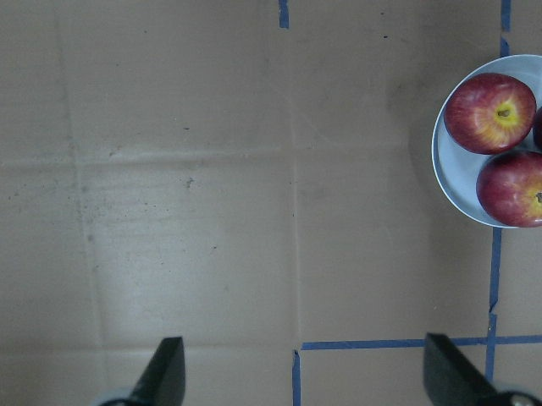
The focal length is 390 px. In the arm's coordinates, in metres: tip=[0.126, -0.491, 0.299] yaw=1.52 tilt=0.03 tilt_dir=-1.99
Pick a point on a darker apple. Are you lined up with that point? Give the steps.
Darker apple: at (489, 112)
Spot straight below the gripper: (291, 229)
Offset right in the image ≈ 0.182 m
Offset up in the image ≈ 0.120 m
Image right, in the arm's axes = (cos(yaw), sin(yaw)) = (cos(1.52), sin(1.52)) = (0.051, 0.999)
Image up, in the arm's axes = (-sin(yaw), cos(yaw)) = (-0.999, 0.051)
Move = offset right × image right + offset up × image up = 0.182 × (0.051, 0.999) + 0.120 × (-0.999, 0.051) = (-0.111, 0.188) m
Goal = tip + move = (0.126, -0.491) + (-0.111, 0.188) = (0.015, -0.303) m
Length of the move = √((-0.111)² + 0.188²) = 0.218 m
Lined up (within 0.02 m)? 0.218 ≥ 0.02, so no
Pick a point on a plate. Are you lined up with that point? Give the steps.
Plate: at (456, 165)
Spot straight below the gripper: (291, 229)
Offset right in the image ≈ 0.180 m
Offset up in the image ≈ 0.071 m
Image right, in the arm's axes = (cos(yaw), sin(yaw)) = (cos(1.52), sin(1.52)) = (0.051, 0.999)
Image up, in the arm's axes = (-sin(yaw), cos(yaw)) = (-0.999, 0.051)
Move = offset right × image right + offset up × image up = 0.180 × (0.051, 0.999) + 0.071 × (-0.999, 0.051) = (-0.062, 0.183) m
Goal = tip + move = (0.126, -0.491) + (-0.062, 0.183) = (0.064, -0.308) m
Length of the move = √((-0.062)² + 0.183²) = 0.193 m
Lined up (within 0.02 m)? 0.193 ≥ 0.02, so no
